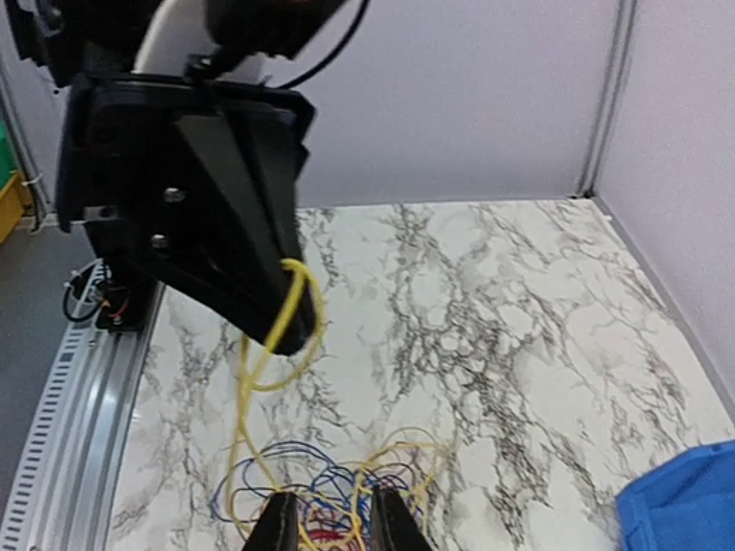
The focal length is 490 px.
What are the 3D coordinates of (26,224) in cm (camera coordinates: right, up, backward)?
(-62.3, 9.2, -74.1)

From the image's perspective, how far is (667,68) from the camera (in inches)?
23.18

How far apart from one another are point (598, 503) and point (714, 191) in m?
0.421

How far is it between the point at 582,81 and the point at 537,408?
1.830 feet

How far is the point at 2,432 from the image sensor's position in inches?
17.37

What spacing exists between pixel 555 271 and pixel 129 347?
1.916 ft

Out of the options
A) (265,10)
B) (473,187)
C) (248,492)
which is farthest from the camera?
(473,187)

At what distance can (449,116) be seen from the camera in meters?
0.766

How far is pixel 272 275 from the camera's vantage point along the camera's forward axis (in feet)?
0.459

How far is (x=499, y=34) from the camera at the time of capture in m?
0.677

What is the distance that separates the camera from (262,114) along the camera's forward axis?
0.538 ft

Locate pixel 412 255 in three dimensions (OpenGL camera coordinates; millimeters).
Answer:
(64, 28, -691)

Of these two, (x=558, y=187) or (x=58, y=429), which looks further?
(x=558, y=187)

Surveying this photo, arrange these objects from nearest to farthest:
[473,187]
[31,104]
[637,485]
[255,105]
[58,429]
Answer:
[255,105]
[637,485]
[58,429]
[31,104]
[473,187]

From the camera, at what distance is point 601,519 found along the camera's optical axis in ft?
1.320

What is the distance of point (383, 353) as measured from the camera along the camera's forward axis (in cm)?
55.8

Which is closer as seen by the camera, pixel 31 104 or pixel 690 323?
pixel 690 323

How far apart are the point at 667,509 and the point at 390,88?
2.220 feet

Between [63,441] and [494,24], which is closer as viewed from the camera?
[63,441]

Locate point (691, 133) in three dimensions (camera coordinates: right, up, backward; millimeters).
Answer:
(457, 192, -563)

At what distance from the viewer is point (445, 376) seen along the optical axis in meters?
0.536

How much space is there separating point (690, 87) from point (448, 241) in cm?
42.9

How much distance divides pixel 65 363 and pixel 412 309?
0.447m
